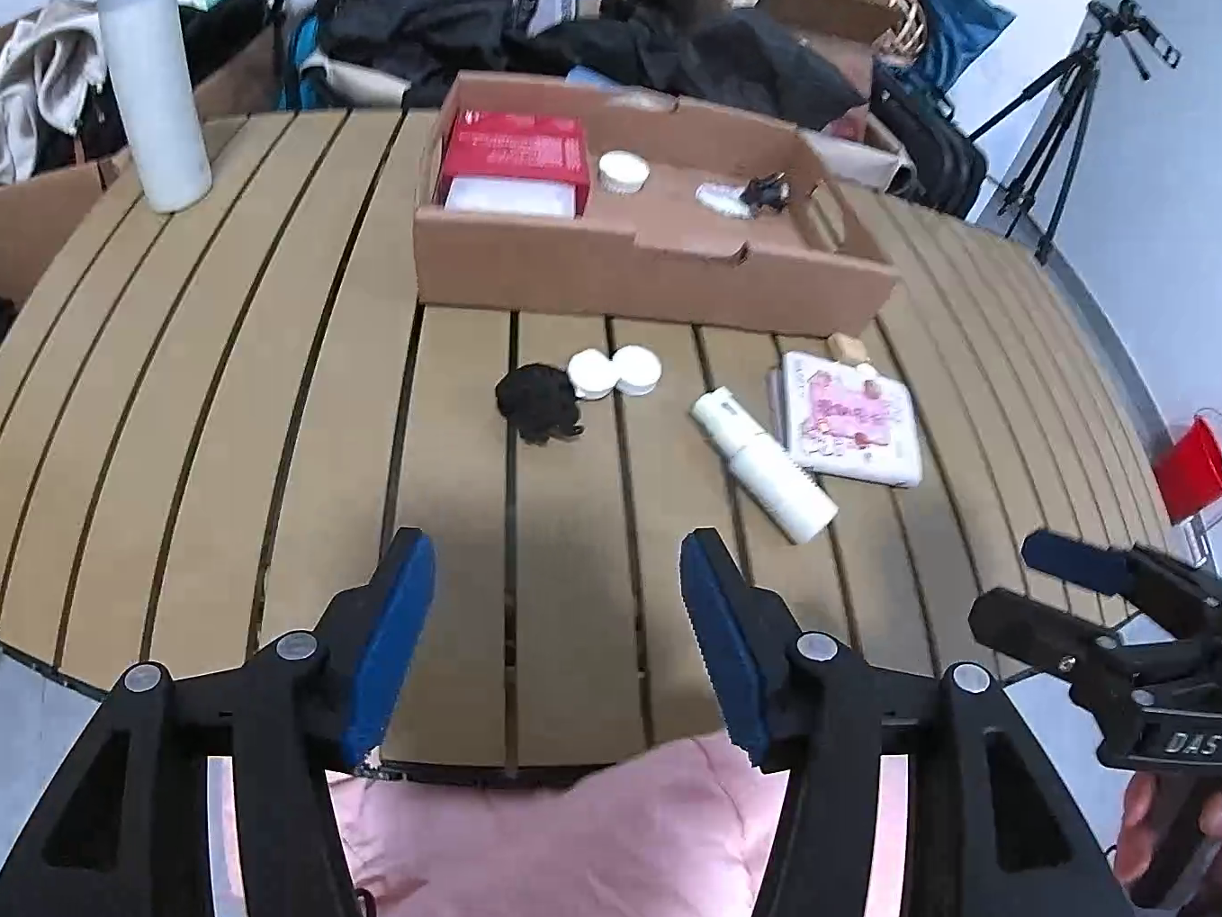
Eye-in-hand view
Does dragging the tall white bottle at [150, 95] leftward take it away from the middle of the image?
yes
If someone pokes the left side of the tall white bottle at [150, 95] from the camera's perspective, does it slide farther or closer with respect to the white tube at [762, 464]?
closer
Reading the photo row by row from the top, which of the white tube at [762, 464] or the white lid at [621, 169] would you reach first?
the white lid
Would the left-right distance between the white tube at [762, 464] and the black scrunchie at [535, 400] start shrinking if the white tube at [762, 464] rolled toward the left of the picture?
yes
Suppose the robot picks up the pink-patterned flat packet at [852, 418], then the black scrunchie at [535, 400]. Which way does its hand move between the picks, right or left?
left
